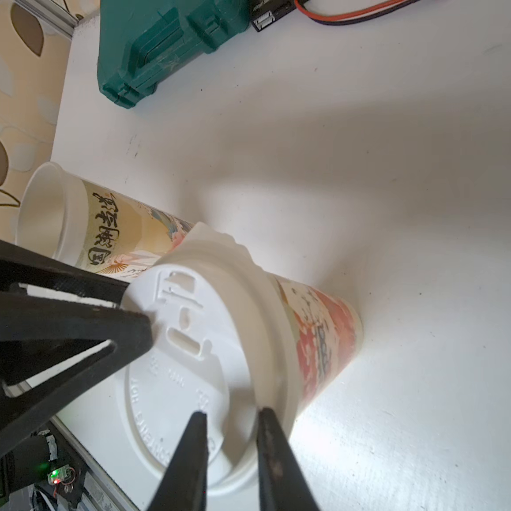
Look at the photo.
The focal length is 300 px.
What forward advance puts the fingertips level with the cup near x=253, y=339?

approximately 0.7 in

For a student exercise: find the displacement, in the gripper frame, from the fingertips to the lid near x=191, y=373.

left: 0.6 in; up: 0.0 in; forward: 0.8 in

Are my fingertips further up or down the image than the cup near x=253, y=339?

down

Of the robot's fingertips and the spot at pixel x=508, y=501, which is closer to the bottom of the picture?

the spot at pixel x=508, y=501

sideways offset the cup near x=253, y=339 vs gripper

right: 0.3 in

